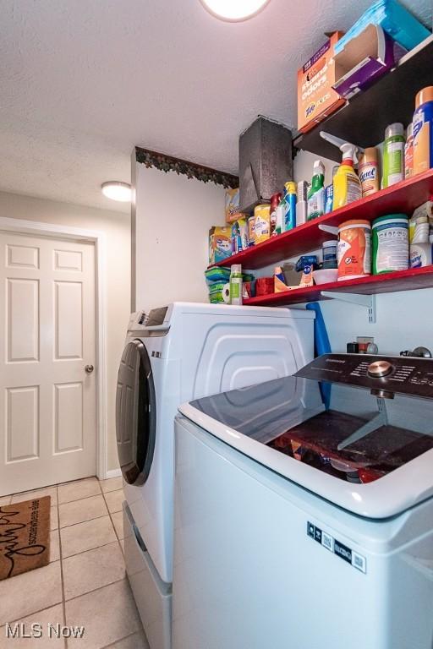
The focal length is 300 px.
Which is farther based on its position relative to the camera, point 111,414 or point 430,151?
point 111,414

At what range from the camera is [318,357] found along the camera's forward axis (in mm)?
1483

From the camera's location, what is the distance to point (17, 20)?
1.13 metres

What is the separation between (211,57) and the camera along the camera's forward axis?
127cm

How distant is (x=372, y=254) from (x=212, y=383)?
0.77m

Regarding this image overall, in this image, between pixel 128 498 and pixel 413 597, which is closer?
pixel 413 597

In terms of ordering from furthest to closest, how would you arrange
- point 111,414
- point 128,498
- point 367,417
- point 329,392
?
point 111,414
point 128,498
point 329,392
point 367,417

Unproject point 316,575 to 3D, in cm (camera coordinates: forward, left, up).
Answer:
(49, -16, -40)

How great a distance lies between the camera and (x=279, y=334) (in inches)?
56.6

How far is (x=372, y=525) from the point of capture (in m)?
0.44

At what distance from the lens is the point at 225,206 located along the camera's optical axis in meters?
2.18

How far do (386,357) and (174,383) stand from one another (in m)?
0.79

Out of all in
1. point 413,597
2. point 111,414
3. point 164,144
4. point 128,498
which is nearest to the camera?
point 413,597

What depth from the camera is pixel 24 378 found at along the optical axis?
2.68m

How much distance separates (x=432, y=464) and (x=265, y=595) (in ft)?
1.31

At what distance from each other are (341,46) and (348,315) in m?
1.04

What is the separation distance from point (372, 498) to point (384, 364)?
749 mm

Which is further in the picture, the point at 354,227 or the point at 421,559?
the point at 354,227

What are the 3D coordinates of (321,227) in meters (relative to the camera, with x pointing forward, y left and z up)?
(1.23, -0.43, 0.39)

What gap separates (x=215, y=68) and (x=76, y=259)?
212 cm

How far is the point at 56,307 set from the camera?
2820 mm

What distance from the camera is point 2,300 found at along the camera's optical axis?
2.61 m

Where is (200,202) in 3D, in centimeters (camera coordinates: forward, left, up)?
(209, 11, 84)
